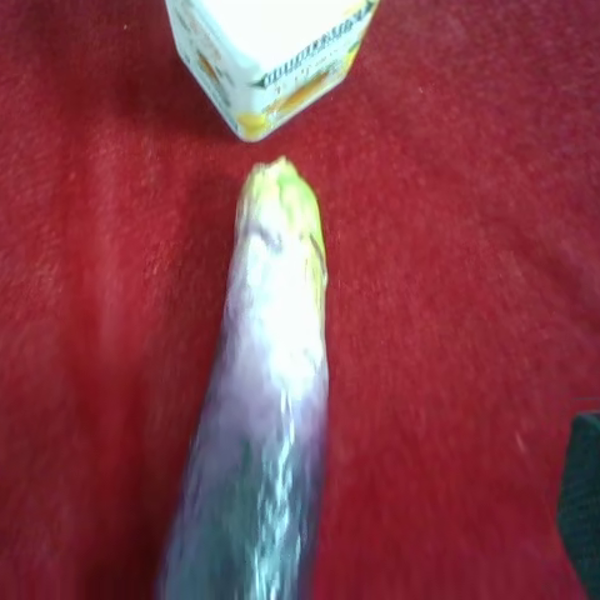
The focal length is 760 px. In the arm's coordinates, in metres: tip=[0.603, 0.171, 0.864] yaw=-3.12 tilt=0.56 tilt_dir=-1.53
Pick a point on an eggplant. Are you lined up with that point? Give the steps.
Eggplant: pixel (264, 411)
Where the gripper would land: (244, 453)
Offset right in the picture ≈ 0.006 m
Offset up in the picture ≈ 0.010 m
Picture right, in the arm's axes = (cos(yaw), sin(yaw)) = (cos(-3.12), sin(-3.12)) = (-1.000, -0.022)
Picture up, in the arm's axes = (-sin(yaw), cos(yaw)) = (0.022, -1.000)
Move = offset right × picture right + offset up × picture up = 0.006 × (-1.000, -0.022) + 0.010 × (0.022, -1.000) = (-0.006, -0.010) m
Target = tip + move = (0.603, 0.171) + (-0.006, -0.010) = (0.597, 0.161) m
Length of the move = √((-0.006)² + (-0.010)²) = 0.012 m
Lined up (within 0.02 m)? 0.012 < 0.02, so yes
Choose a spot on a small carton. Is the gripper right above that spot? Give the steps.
Small carton: pixel (271, 56)
Where the gripper would land: (244, 453)
Offset right in the picture ≈ 0.009 m
Offset up in the picture ≈ 0.088 m
Picture right, in the arm's axes = (cos(yaw), sin(yaw)) = (cos(-3.12), sin(-3.12)) = (-1.000, -0.022)
Picture up, in the arm's axes = (-sin(yaw), cos(yaw)) = (0.022, -1.000)
Move = offset right × picture right + offset up × picture up = 0.009 × (-1.000, -0.022) + 0.088 × (0.022, -1.000) = (-0.007, -0.088) m
Target = tip + move = (0.603, 0.171) + (-0.007, -0.088) = (0.596, 0.083) m
Length of the move = √((-0.007)² + (-0.088)²) = 0.088 m
Lined up (within 0.02 m)? 0.088 ≥ 0.02, so no
